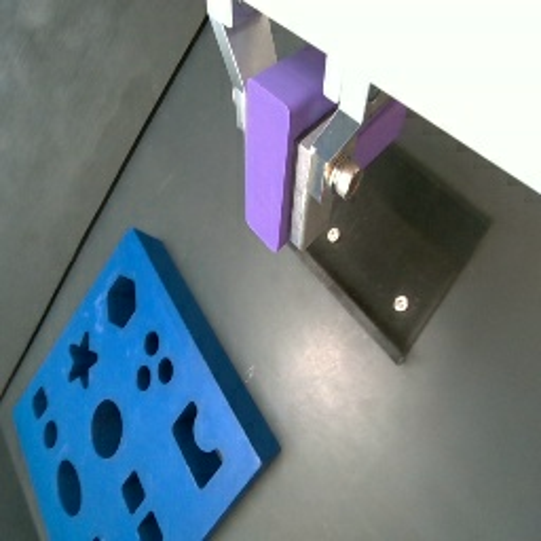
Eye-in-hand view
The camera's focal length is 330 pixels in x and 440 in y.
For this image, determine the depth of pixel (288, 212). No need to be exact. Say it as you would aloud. Fourteen centimetres.
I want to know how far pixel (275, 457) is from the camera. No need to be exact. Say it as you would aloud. Thirty-one centimetres.
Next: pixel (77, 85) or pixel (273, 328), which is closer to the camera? Pixel (273, 328).
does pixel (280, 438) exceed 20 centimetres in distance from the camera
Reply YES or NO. YES.
